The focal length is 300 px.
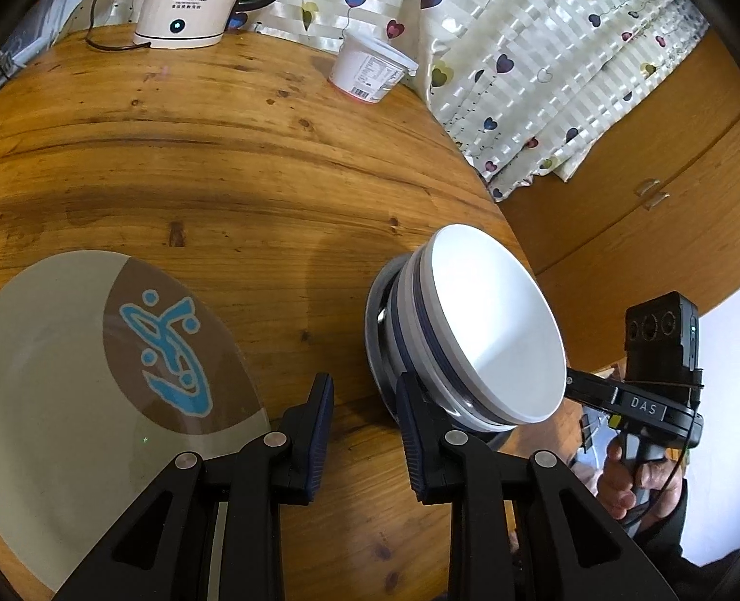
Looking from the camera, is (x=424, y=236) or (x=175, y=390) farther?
(x=424, y=236)

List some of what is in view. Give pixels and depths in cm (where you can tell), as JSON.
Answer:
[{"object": "round wooden table", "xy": [249, 185], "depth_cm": 18.4}, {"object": "stacked white blue-banded bowls", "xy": [491, 330]}]

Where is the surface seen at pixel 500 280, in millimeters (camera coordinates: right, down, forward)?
(80, -13, 171)

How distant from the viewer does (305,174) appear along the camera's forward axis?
219 millimetres

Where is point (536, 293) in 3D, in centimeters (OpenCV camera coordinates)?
(10.9, -0.5, 17.3)

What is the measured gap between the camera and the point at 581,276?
81.0cm

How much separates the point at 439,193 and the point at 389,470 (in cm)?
29.6

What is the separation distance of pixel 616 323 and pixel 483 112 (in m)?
0.793

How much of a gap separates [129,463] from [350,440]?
110 mm

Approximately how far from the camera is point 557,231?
866 mm

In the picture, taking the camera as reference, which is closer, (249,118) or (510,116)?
(249,118)

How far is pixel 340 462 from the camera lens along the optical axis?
0.137 meters

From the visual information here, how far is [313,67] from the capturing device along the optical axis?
1.151 feet

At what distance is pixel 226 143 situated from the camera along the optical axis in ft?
0.623

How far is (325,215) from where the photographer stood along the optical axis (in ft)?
0.691

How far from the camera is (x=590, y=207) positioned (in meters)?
0.754

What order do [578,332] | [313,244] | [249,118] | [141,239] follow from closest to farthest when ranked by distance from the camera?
[141,239], [313,244], [249,118], [578,332]

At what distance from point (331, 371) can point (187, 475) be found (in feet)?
0.347
